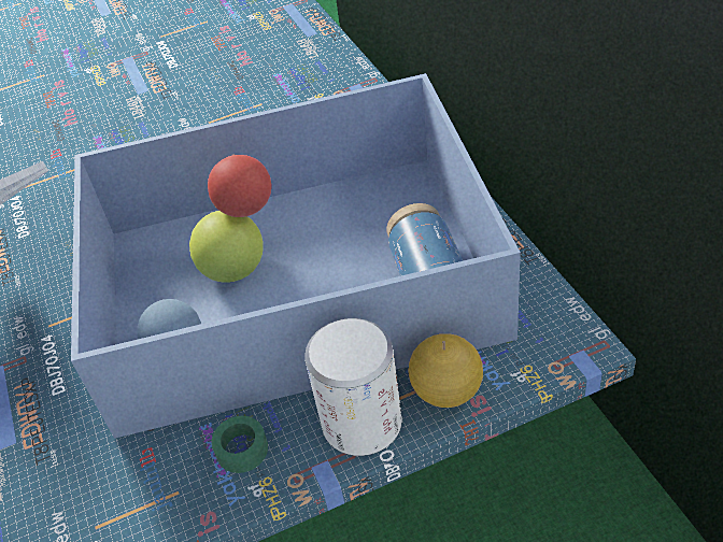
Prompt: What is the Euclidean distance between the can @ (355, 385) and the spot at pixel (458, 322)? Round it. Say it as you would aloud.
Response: fifteen centimetres

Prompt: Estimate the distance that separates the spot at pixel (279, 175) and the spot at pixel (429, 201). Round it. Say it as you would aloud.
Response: eighteen centimetres

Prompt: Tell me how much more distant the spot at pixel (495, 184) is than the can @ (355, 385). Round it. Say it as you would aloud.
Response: one hundred three centimetres

